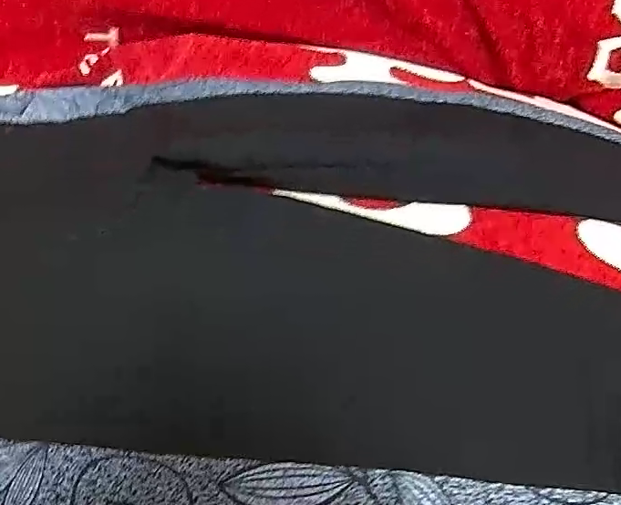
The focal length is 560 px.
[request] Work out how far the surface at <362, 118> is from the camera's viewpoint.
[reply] Approx. 384 millimeters.
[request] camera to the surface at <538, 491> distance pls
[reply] Approx. 205 millimeters.
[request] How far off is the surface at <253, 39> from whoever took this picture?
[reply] Approx. 494 millimeters.
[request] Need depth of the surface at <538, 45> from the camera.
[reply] Approx. 480 millimeters.
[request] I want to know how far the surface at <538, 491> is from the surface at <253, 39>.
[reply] Approx. 436 millimeters.
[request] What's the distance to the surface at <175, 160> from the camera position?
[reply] Approx. 310 millimeters.
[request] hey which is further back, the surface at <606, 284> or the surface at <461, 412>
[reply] The surface at <606, 284>.
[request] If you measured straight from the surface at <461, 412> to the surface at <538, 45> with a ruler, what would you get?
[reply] Approx. 401 millimeters.
